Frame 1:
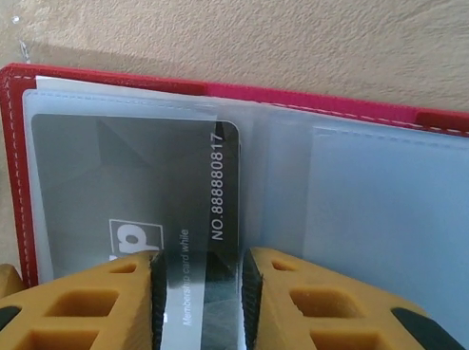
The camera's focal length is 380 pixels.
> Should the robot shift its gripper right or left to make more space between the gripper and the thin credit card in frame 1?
right
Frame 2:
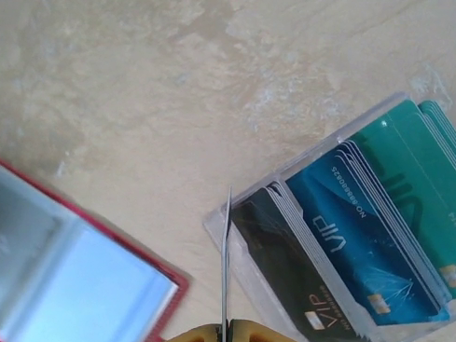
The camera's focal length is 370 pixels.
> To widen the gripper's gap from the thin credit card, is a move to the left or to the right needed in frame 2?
left
